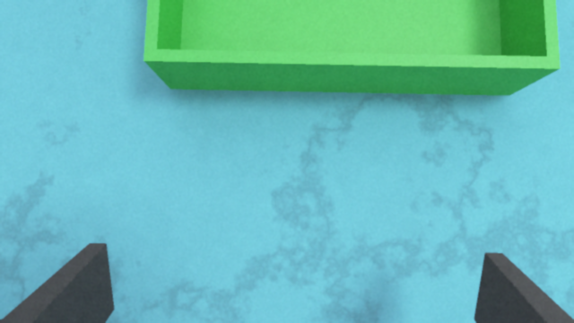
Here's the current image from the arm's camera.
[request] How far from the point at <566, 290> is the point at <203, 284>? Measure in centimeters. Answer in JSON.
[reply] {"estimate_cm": 13.8}
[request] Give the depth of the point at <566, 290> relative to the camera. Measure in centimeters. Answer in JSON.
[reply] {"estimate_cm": 15.7}
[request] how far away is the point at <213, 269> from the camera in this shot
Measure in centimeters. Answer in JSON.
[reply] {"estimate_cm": 15.8}
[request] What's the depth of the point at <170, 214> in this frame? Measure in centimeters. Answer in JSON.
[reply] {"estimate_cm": 16.0}
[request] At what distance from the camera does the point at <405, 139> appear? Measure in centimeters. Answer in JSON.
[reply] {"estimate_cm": 16.4}
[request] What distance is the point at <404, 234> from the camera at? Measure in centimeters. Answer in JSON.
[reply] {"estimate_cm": 15.9}
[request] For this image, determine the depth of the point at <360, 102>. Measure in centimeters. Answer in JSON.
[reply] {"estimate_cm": 16.6}
